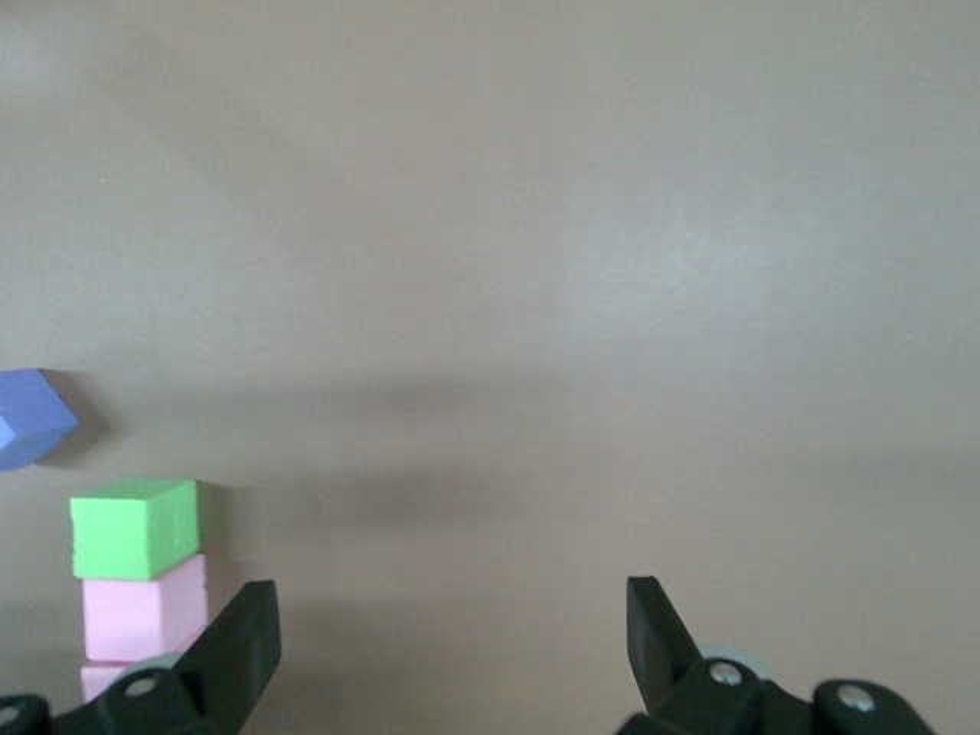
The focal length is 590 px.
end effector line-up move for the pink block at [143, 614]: Left 24.3 cm, then down 14.9 cm.
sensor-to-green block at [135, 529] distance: 42.3 cm.
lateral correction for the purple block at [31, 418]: Left.
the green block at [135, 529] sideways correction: Left 24.5 cm.
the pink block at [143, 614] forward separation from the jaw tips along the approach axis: 25.1 cm.
